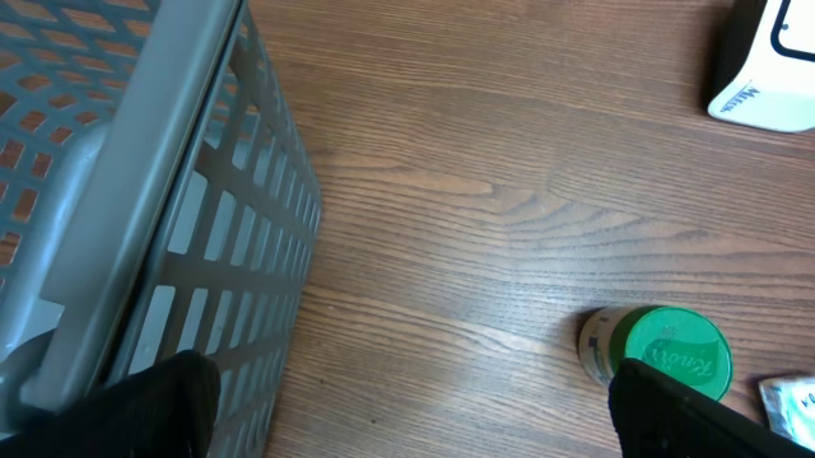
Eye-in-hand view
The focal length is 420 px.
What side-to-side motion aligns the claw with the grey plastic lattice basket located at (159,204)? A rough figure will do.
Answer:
Left 2 in.
